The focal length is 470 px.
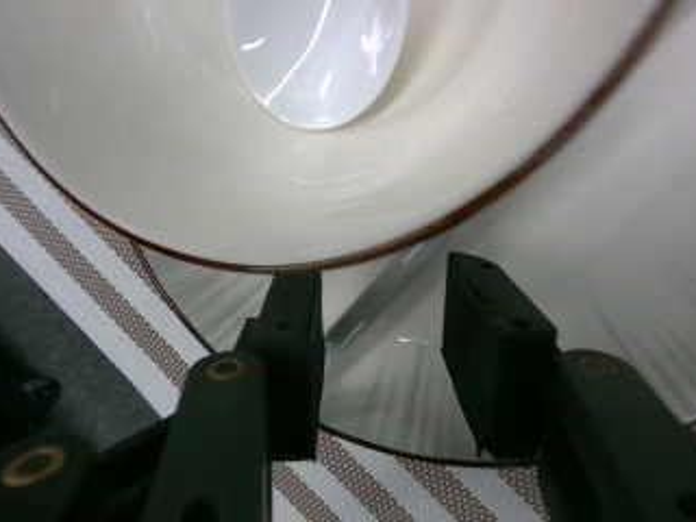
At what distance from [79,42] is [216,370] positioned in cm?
7.2

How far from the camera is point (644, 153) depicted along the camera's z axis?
4.44 inches

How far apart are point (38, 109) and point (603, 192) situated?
4.89 inches

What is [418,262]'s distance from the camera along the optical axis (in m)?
0.14

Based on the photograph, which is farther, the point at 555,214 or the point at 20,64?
the point at 555,214

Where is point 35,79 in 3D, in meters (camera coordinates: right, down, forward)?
(-0.057, -0.033, 0.085)

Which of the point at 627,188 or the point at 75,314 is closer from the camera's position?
the point at 627,188

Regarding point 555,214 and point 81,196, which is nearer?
point 81,196

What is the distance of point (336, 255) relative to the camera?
68 mm

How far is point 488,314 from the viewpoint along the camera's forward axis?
7.6cm

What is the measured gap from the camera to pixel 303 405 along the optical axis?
73 millimetres

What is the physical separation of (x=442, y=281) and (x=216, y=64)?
82 mm

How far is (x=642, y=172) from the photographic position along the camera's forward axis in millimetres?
114

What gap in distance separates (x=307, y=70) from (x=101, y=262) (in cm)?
11.2

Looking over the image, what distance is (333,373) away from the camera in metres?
0.15

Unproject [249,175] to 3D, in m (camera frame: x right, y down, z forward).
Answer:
(-0.022, -0.019, 0.106)

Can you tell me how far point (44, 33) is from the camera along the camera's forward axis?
0.290ft
